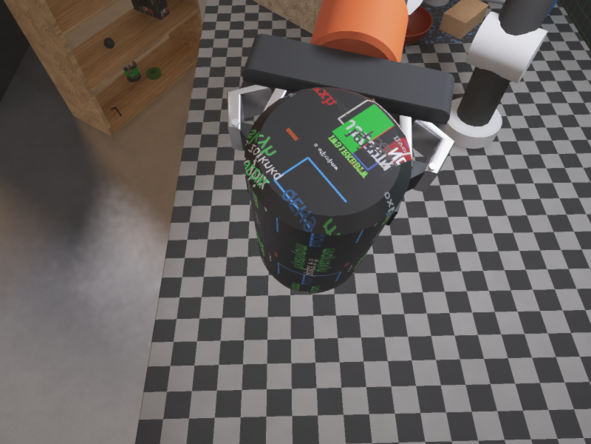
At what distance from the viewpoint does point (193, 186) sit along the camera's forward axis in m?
0.679

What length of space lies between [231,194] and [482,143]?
0.423 m

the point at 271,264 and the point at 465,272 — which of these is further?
the point at 465,272

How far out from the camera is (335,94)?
0.188 meters

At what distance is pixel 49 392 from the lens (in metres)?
1.304

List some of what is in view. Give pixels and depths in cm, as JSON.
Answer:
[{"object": "jar", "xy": [323, 183], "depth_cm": 17.2}]

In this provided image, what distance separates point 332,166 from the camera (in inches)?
6.89

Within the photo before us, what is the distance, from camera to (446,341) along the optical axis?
543mm

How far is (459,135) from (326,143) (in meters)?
0.591

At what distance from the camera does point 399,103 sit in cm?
25.3

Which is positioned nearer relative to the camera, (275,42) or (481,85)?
(275,42)

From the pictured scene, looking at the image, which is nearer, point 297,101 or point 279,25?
point 297,101

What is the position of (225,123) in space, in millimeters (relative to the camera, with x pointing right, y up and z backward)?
(-125, 175, -753)

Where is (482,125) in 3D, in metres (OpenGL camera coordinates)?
(0.308, 0.159, -0.695)

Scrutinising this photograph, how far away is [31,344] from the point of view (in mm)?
1383

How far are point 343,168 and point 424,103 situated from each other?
10.7cm

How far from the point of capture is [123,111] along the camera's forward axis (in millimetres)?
1938

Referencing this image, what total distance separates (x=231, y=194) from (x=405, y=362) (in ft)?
1.161
